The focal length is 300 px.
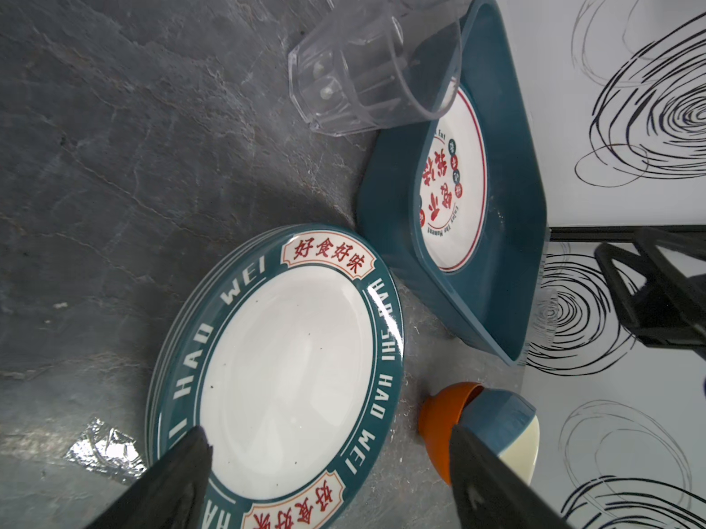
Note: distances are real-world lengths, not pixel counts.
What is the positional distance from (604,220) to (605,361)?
1.090 ft

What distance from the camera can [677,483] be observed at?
59.8cm

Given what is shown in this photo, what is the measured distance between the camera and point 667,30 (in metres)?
0.477

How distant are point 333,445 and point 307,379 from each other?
60mm

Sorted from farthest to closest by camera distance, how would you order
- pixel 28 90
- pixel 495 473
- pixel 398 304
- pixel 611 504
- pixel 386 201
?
pixel 611 504 → pixel 398 304 → pixel 386 201 → pixel 28 90 → pixel 495 473

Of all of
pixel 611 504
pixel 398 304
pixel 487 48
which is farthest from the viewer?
pixel 611 504

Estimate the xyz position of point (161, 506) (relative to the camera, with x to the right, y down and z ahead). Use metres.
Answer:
(-0.043, 0.051, 0.064)

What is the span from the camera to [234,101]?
0.181 m

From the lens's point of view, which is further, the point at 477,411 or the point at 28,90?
the point at 477,411

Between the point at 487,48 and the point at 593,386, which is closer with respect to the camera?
the point at 487,48

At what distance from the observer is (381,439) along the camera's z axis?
10.40 inches

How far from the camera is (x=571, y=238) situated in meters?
0.884

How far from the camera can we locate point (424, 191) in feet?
1.075

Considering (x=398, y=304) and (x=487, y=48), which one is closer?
(x=398, y=304)

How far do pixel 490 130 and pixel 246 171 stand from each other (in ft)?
1.080

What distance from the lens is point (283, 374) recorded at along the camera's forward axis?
0.691 feet

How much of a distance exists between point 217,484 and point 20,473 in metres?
0.088

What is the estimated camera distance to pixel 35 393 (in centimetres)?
12.0

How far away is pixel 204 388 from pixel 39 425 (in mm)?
68

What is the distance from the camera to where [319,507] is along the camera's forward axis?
0.717ft

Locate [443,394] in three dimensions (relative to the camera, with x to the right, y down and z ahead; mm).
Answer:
(106, 144, 364)

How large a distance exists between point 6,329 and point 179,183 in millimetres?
94

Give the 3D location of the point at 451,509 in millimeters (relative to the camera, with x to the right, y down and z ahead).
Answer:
(149, 352, 471)
